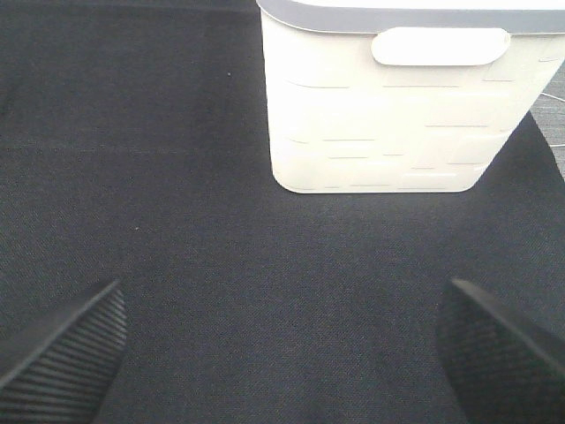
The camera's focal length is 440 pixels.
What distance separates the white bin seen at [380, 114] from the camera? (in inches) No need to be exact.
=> Somewhere near 14 in.
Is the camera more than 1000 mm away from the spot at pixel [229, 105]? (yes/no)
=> no
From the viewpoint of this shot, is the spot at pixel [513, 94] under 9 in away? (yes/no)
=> no
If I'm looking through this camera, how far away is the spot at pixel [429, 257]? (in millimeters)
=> It's about 413 mm away.
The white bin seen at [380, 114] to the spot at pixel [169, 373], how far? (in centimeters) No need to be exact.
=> The distance is about 26 cm.
